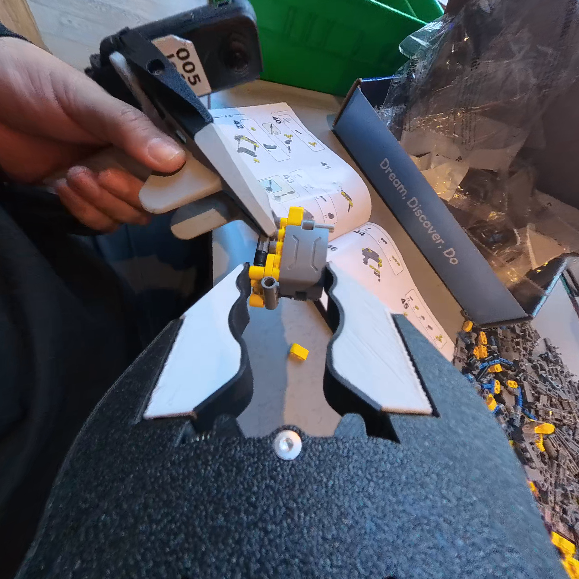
Compare the depth of point (31,486) and point (371,190); which is closer to the camera?
Answer:
point (31,486)
Please determine how far apart point (219,22) and point (404,447) are. A rough figure will do. Don't use digits.
Answer:
twenty-five centimetres
Need the camera-distance difference: point (444,317) minus point (219,22). A rough figure will do. Don't use digits.
Answer:
twelve centimetres
Camera distance of point (404,447)? A rough figure will do. Don't use digits.
Answer:
five centimetres
